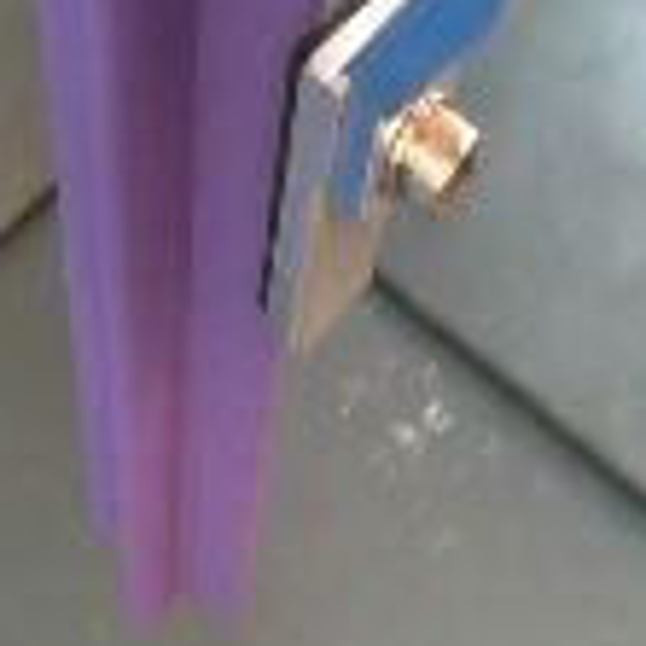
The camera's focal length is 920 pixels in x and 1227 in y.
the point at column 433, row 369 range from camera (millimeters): 402
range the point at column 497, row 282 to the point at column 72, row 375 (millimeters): 180
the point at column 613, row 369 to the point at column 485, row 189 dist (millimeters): 75
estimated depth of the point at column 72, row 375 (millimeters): 366
